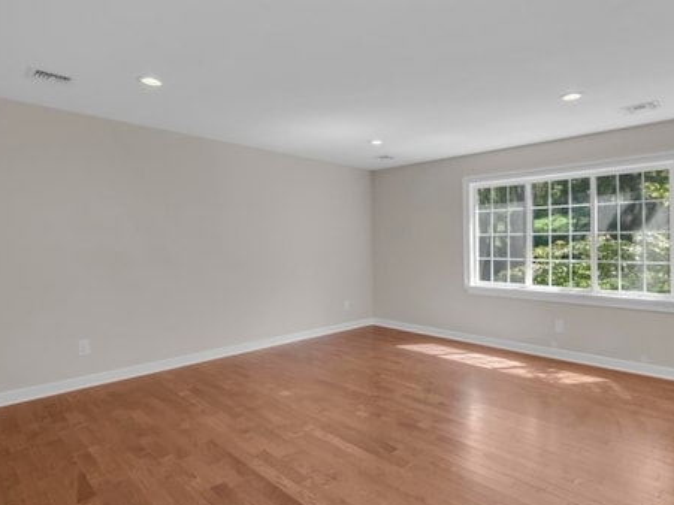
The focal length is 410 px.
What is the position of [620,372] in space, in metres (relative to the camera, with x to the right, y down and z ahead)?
(2.76, 1.16, 3.84)

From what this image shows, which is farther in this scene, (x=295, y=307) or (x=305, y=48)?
(x=295, y=307)

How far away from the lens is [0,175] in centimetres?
347

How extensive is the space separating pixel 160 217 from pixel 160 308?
0.92 meters

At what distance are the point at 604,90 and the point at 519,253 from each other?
2274 mm

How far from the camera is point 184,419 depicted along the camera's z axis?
3135mm

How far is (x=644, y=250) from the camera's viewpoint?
3.82 metres

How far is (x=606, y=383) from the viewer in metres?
3.57

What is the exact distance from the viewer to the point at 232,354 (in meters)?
4.80

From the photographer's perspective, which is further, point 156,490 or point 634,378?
point 634,378

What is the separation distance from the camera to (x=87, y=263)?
388 cm

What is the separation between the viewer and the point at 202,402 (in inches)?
135

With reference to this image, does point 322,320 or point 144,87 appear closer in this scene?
point 144,87

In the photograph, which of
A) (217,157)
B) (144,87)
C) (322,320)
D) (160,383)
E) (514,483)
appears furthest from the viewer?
(322,320)

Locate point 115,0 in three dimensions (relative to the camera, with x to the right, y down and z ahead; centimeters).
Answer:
(-103, -118, 200)

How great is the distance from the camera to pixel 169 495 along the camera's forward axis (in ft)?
7.20

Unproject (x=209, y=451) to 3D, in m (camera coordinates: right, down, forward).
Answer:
(-0.77, 1.22, 2.63)

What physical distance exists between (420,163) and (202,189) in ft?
9.64

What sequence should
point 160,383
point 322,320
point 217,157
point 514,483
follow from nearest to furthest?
point 514,483 < point 160,383 < point 217,157 < point 322,320

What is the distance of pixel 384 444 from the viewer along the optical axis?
2.62m

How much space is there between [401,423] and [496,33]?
2543 mm

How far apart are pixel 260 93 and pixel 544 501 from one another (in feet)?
10.3

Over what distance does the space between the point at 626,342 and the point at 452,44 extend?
3.41 meters
